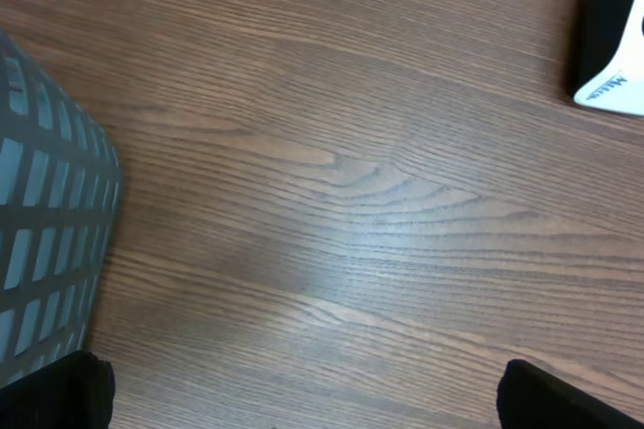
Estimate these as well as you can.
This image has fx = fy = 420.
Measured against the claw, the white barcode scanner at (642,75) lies right.
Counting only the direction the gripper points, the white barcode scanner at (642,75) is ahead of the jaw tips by 259 mm.
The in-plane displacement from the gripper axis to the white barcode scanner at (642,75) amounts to 256 mm to the right and 41 mm up.
